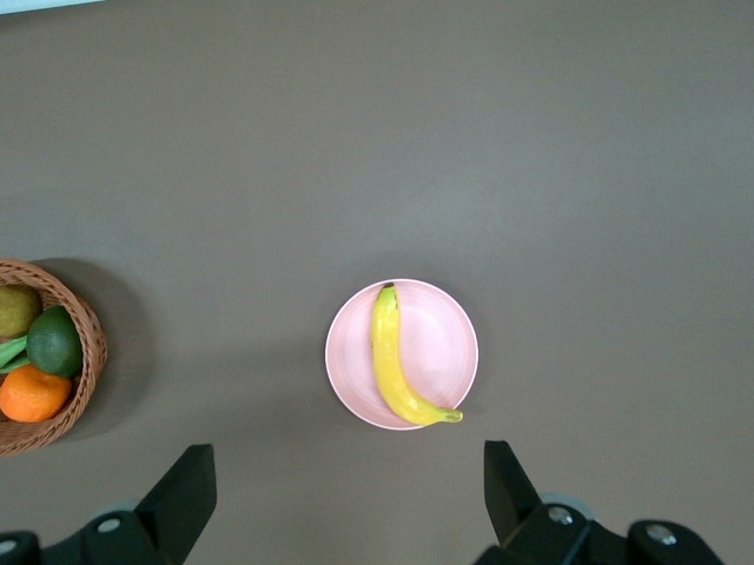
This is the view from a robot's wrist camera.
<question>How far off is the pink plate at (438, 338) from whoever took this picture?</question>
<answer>60 centimeters.</answer>
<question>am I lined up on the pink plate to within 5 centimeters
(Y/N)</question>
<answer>N</answer>
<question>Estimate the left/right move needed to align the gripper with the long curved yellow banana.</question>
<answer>4 centimeters to the right to line up with the long curved yellow banana.</answer>
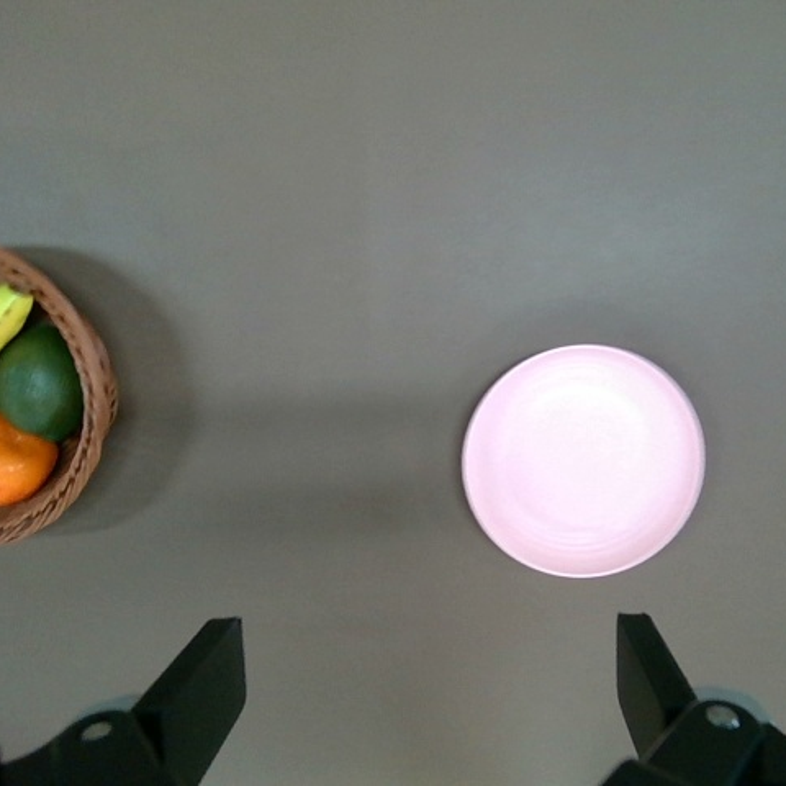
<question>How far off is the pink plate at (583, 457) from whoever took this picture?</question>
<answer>54 centimeters.</answer>
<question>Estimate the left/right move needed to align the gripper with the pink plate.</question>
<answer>11 centimeters to the right to line up with the pink plate.</answer>
